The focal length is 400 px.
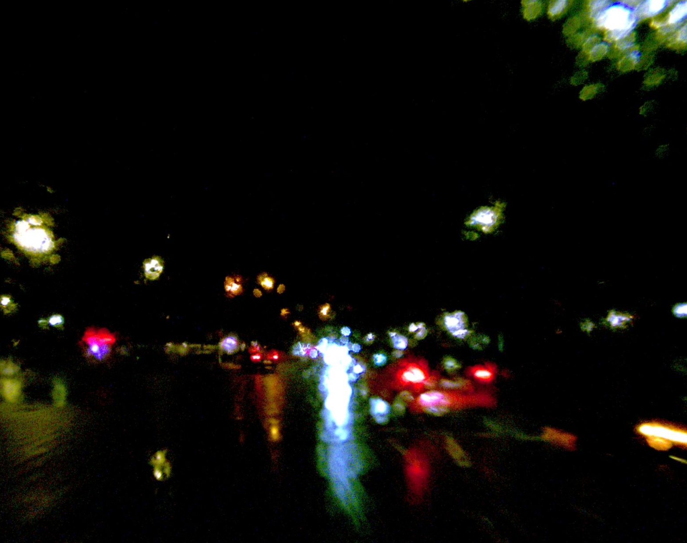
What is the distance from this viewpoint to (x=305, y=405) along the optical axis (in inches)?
397

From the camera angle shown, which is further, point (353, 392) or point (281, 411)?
point (353, 392)

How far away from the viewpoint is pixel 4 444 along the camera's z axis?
225 inches

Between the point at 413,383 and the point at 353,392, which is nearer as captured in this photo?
the point at 413,383

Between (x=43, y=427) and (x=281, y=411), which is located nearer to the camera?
(x=43, y=427)

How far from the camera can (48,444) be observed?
5.79 meters

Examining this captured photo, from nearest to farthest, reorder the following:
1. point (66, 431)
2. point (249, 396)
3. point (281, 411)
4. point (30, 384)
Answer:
point (66, 431) → point (281, 411) → point (249, 396) → point (30, 384)

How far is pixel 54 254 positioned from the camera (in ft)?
206

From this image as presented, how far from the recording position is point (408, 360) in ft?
24.4

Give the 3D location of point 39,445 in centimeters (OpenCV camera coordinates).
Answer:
(-516, 288, 576)

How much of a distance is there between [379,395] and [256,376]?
11530 mm

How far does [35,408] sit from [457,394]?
38.3 ft

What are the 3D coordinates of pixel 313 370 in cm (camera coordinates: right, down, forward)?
(-157, 533, 2149)

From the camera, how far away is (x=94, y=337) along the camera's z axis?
56.7 m

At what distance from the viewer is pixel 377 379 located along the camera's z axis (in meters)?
9.06

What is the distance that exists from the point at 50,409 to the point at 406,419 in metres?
9.76

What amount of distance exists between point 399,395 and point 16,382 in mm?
21644

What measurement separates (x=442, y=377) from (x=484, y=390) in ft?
2.74

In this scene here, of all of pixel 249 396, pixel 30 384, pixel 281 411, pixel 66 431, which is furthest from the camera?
pixel 30 384

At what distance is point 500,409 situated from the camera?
23.8ft

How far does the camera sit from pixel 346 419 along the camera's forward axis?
823 centimetres

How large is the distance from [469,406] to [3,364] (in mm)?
10688

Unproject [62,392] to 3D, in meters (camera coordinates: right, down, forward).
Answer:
(-11.55, 4.81, 14.52)
